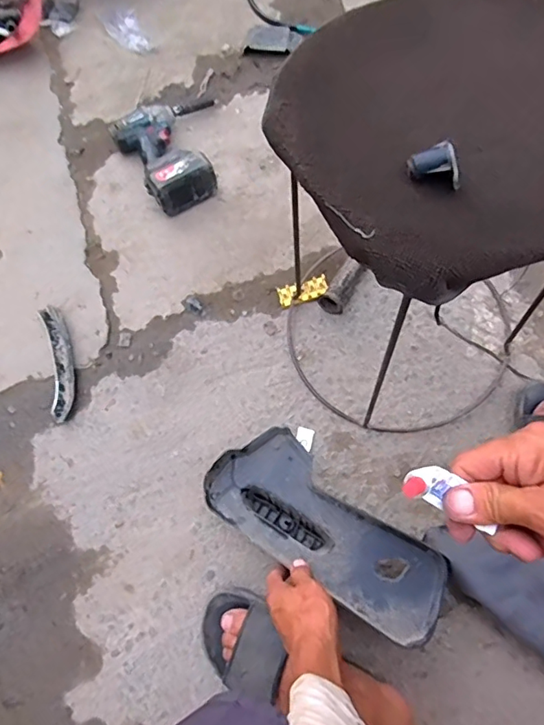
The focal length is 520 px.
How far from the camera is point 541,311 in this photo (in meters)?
0.823

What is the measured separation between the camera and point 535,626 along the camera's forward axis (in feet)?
2.007

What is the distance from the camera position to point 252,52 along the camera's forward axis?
1.081 m

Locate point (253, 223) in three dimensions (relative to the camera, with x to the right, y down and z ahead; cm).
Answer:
(-3.3, -25.1, 93.7)

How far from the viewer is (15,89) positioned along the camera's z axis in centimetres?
108.1

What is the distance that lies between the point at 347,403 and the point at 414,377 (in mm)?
112

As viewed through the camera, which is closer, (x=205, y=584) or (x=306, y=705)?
(x=306, y=705)

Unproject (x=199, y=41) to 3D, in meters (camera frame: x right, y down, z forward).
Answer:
(-0.155, -0.688, 1.111)

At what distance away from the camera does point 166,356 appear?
0.856 m

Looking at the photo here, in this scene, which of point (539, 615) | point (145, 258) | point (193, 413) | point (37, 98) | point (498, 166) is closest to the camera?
point (498, 166)

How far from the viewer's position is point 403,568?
63.3 cm

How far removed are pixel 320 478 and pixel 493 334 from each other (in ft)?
1.166

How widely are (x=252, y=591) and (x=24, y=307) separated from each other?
23.92 inches

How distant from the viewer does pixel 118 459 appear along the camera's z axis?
78.9 cm

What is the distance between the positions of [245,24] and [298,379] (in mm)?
805

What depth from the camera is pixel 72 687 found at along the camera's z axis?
2.239 ft

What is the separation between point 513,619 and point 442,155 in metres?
0.541

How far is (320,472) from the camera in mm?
763

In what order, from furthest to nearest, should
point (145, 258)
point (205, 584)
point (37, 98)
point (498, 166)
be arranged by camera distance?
point (37, 98) → point (145, 258) → point (205, 584) → point (498, 166)

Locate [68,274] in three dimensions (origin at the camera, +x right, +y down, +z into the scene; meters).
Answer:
(-0.363, -0.157, 0.926)

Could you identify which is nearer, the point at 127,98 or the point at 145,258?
the point at 145,258

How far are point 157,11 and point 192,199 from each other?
0.542 m

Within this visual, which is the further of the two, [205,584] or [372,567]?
[205,584]
